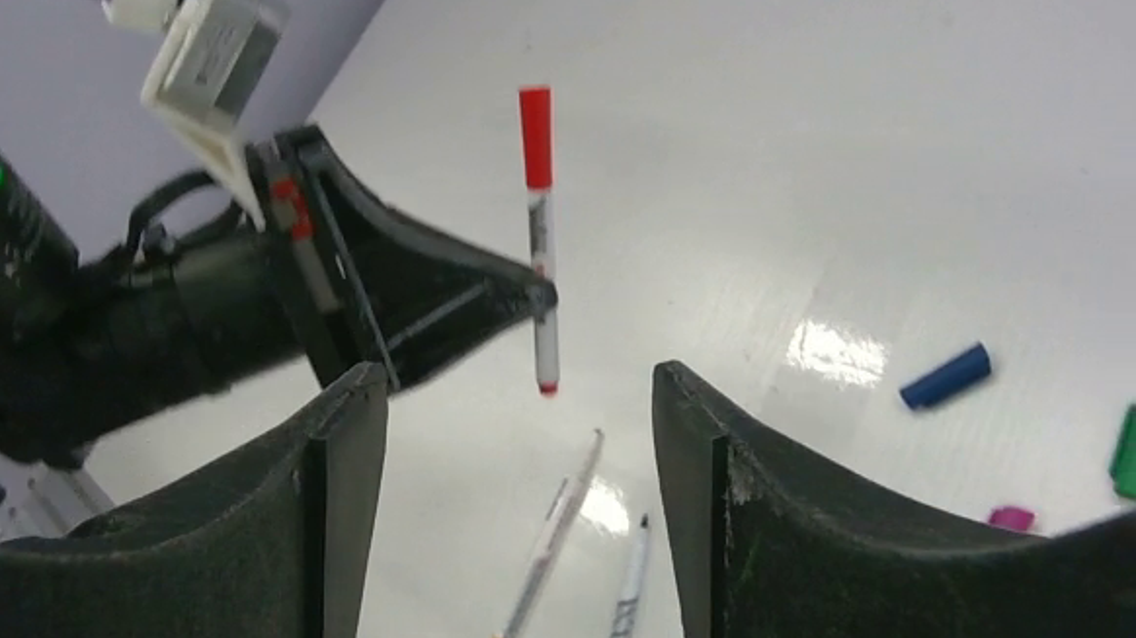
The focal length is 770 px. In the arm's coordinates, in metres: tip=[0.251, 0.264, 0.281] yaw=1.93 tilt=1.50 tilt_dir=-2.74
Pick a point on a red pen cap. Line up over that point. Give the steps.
Red pen cap: at (535, 100)
Going straight down, the gripper lands at: (825, 619)
Offset right in the image ≈ -0.029 m
Offset up in the image ≈ 0.154 m
Image right, in the arm's axes = (cos(yaw), sin(yaw)) = (cos(1.93), sin(1.93)) = (-0.352, 0.936)
Image up, in the arm's axes = (-sin(yaw), cos(yaw)) = (-0.936, -0.352)
Move = offset right · image right + offset up · image up = -0.029 · (-0.352, 0.936) + 0.154 · (-0.936, -0.352) = (-0.134, -0.081) m
Goal = tip + move = (0.251, 0.264) + (-0.134, -0.081) = (0.117, 0.183) m
Distance to move = √((-0.134)² + (-0.081)²) = 0.157 m
Lined up before moving (within 0.02 m)? 0.157 ≥ 0.02, so no
